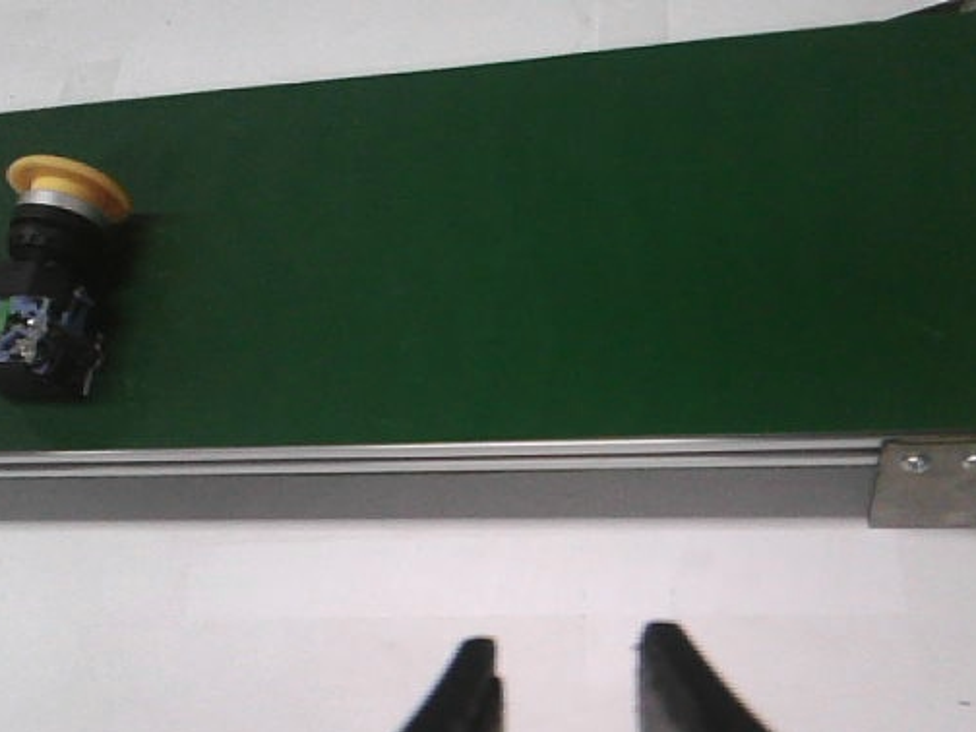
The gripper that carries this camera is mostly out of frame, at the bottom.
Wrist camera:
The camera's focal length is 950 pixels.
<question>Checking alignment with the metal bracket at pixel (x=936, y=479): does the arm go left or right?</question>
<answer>right</answer>
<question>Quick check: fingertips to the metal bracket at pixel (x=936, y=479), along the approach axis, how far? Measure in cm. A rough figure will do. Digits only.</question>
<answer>16</answer>
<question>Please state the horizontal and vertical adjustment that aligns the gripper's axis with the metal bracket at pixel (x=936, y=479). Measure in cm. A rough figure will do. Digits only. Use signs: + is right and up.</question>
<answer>11, -4</answer>
